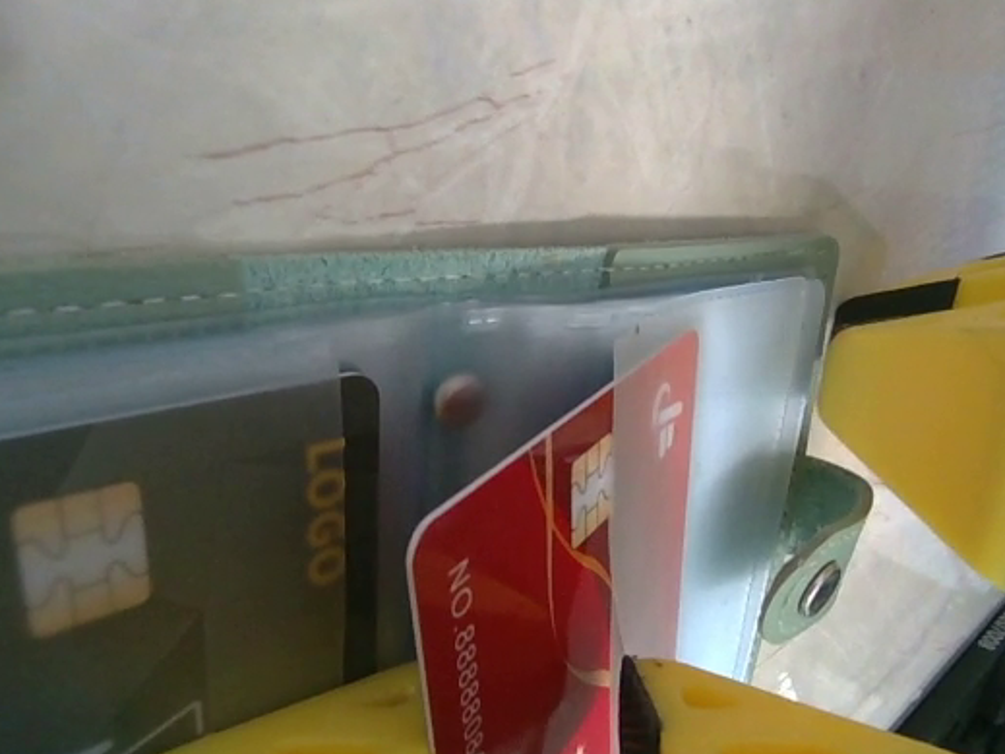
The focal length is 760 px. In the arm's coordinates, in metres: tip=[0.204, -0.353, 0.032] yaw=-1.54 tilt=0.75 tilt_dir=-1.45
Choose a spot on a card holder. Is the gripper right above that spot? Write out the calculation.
Card holder: pixel (417, 276)
Spot straight below the gripper: (547, 697)
Gap right in the image ≈ -0.005 m
Gap up in the image ≈ 0.050 m
Image right, in the arm's axes = (cos(yaw), sin(yaw)) = (cos(-1.54), sin(-1.54)) = (0.031, -1.000)
Image up, in the arm's axes = (-sin(yaw), cos(yaw)) = (1.000, 0.031)
Move = gap right × image right + gap up × image up = -0.005 × (0.031, -1.000) + 0.050 × (1.000, 0.031) = (0.050, 0.007) m
New position = tip + move = (0.204, -0.353) + (0.050, 0.007) = (0.254, -0.346) m
Length of the move = √(0.050² + 0.007²) = 0.050 m
Lined up (within 0.02 m)? 0.050 ≥ 0.02, so no
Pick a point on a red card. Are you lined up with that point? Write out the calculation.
Red card: pixel (533, 582)
Spot straight below the gripper: (547, 697)
Gap right in the image ≈ -0.006 m
Gap up in the image ≈ 0.023 m
Image right, in the arm's axes = (cos(yaw), sin(yaw)) = (cos(-1.54), sin(-1.54)) = (0.031, -1.000)
Image up, in the arm's axes = (-sin(yaw), cos(yaw)) = (1.000, 0.031)
Move = gap right × image right + gap up × image up = -0.006 × (0.031, -1.000) + 0.023 × (1.000, 0.031) = (0.023, 0.007) m
New position = tip + move = (0.204, -0.353) + (0.023, 0.007) = (0.227, -0.346) m
Length of the move = √(0.023² + 0.007²) = 0.024 m
Lined up (within 0.02 m)? 0.024 ≥ 0.02, so no
